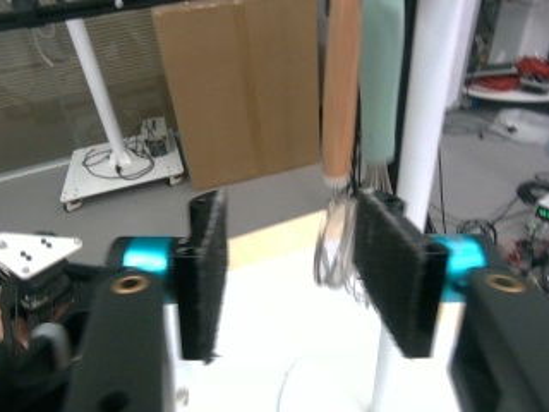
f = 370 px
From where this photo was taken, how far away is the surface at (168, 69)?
Approximately 1.61 m
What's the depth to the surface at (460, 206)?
Approximately 1.72 m
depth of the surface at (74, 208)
Approximately 1.93 m
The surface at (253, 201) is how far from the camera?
Approximately 1.87 m
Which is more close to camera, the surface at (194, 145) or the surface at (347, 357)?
The surface at (347, 357)
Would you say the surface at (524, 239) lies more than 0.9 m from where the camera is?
Yes
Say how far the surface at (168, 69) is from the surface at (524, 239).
Approximately 1.61 m
